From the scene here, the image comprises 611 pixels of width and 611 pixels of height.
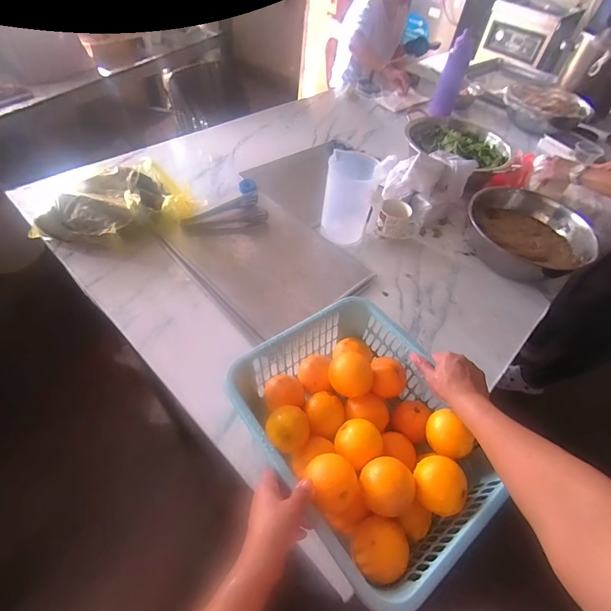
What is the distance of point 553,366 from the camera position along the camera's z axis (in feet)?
5.041

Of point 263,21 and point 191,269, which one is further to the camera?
point 263,21

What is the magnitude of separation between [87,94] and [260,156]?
4.849 ft

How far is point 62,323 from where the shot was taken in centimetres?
197.8

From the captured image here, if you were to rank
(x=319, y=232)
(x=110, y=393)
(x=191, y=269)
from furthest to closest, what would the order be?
(x=110, y=393) > (x=319, y=232) > (x=191, y=269)

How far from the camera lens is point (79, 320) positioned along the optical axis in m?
2.034

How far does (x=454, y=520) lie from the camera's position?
1.623ft

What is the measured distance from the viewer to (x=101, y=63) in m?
1.631

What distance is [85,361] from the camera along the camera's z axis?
6.736 ft

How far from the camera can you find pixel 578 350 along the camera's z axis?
4.613 feet

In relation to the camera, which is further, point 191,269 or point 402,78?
point 402,78

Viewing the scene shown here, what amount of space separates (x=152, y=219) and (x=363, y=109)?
1.110m

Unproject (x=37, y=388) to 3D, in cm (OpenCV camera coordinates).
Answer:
(-140.4, 43.7, 187.1)

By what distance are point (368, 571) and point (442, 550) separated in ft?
0.316

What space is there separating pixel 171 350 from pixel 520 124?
5.558ft

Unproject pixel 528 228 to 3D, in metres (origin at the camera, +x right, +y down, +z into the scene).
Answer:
(0.608, -0.210, 0.973)

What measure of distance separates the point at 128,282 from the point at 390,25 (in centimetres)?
186.9

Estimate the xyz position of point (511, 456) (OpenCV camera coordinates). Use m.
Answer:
(0.234, 0.172, 0.407)

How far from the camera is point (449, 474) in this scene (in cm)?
48.4

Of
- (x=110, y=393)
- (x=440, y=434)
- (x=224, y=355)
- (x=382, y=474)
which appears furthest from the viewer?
(x=110, y=393)

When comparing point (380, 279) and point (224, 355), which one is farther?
point (380, 279)

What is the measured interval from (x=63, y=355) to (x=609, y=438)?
266.3cm

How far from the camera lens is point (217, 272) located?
874 millimetres
